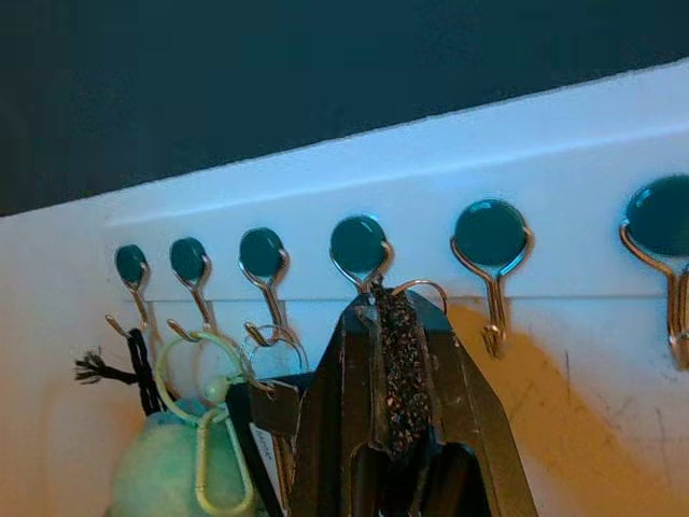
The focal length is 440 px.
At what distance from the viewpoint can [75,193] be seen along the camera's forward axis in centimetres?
22.5

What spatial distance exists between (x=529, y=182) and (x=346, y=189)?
2.21 inches

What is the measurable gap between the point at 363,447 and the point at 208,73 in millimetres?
151

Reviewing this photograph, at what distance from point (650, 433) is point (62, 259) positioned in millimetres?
274

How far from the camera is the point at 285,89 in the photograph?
0.490 feet

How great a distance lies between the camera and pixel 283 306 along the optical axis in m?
0.164

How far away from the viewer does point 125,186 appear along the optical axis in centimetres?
20.2

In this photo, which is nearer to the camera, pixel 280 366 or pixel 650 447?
pixel 650 447

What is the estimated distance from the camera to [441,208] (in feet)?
0.414

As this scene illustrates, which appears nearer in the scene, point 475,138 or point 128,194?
point 475,138

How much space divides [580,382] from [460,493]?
0.070m

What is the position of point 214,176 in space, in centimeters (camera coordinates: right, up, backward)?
(-5.2, 3.0, -17.2)

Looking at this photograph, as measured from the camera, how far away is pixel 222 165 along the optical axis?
16.9 cm

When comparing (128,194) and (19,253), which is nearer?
(128,194)

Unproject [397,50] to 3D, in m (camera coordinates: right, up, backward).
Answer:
(0.016, 0.060, -0.128)

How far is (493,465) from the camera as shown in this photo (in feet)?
0.209

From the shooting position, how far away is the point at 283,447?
16.2 centimetres
